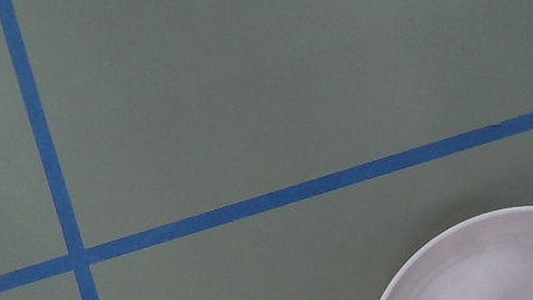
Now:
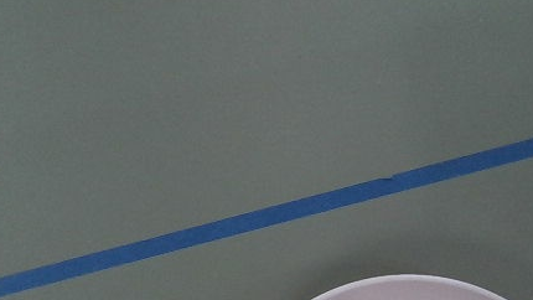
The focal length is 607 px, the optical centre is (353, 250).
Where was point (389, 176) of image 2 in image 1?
[498, 123]
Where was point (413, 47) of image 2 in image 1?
[514, 7]
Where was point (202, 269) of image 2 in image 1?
[336, 212]
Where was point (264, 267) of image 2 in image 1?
[391, 208]
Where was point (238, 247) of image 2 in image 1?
[367, 191]
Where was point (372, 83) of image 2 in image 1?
[479, 41]
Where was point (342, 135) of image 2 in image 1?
[454, 88]
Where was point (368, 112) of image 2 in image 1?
[477, 66]
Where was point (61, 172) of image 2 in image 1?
[205, 132]
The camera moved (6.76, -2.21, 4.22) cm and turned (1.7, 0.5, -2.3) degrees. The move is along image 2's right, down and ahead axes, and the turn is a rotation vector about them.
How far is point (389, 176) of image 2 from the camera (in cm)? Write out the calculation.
Match in image 1: (498, 123)
Lens distortion: small
Corrected for the turn = (498, 123) rotated by (-1.7, -0.5, 2.3) degrees = (496, 148)
Shift in x = 496 - 389 = 107 px
Pixels from centre = 496 - 353 = 143 px
Depth = (focal length * move right - pixels from centre * move ahead) / shift = (607 * 6.76 - 143 * 4.22) / 107 = (4103.32 - 603.46) / 107 = 3499.86 / 107 = 32.7 cm
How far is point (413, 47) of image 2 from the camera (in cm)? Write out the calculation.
Match in image 1: (514, 7)
Lens distortion: small
Corrected for the turn = (514, 7) rotated by (-1.7, -0.5, 2.3) degrees = (516, 35)
Shift in x = 516 - 413 = 103 px
Pixels from centre = 516 - 353 = 163 px
Depth = (focal length * move right - pixels from centre * move ahead) / shift = (607 * 6.76 - 163 * 4.22) / 103 = (4103.32 - 687.86) / 103 = 3415.46 / 103 = 33.2 cm
